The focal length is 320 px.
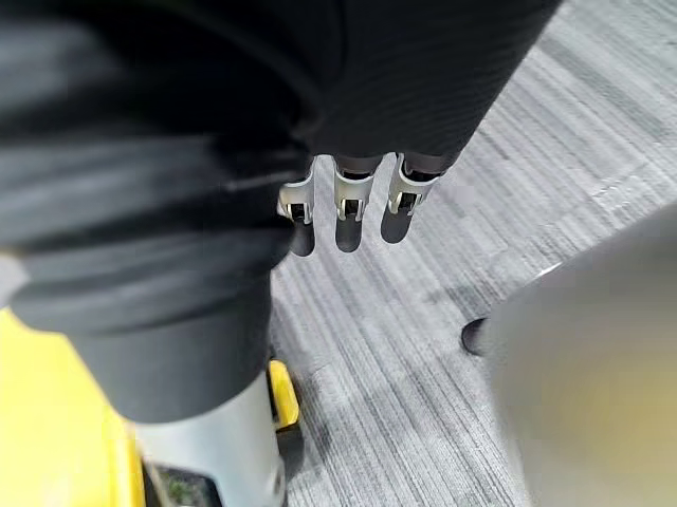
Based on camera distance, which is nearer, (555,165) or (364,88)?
(364,88)

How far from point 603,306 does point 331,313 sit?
0.532 m

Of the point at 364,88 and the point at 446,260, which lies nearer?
the point at 364,88

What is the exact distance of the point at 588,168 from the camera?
0.544m

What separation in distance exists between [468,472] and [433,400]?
114 mm

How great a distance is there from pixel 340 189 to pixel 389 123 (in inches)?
2.88

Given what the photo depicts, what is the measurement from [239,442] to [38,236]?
50 mm

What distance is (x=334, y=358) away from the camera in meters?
0.630

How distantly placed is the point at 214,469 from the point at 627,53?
86.9 cm

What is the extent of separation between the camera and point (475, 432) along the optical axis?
51.6 cm

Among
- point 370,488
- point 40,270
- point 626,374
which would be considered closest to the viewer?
point 40,270

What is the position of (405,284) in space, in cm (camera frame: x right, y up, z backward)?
(14.9, -3.4, -61.2)

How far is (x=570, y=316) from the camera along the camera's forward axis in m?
0.153

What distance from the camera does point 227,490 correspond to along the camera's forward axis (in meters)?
0.065

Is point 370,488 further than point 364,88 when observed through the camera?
Yes

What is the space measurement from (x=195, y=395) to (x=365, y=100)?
0.211 ft

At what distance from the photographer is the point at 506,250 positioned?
0.560 metres

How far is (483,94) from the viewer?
0.227ft

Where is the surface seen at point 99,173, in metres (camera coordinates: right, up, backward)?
(-0.029, 0.012, -0.041)

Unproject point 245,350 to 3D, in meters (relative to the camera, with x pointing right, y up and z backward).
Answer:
(-0.016, -0.016, -0.061)

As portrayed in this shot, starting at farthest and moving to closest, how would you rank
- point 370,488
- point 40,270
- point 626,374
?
point 370,488 → point 626,374 → point 40,270

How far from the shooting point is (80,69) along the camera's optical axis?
3.7 cm

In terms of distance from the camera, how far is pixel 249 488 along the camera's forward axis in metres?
0.069
